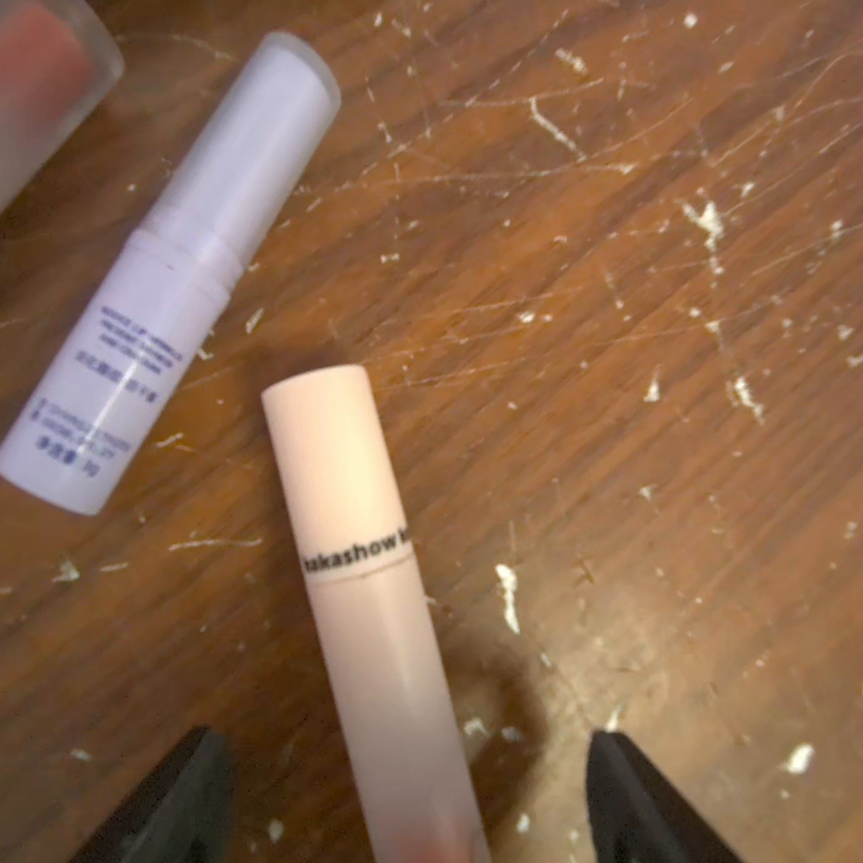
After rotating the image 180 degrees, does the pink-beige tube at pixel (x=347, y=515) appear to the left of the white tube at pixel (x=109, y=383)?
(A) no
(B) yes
B
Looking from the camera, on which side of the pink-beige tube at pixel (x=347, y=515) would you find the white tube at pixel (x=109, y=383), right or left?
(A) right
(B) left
B
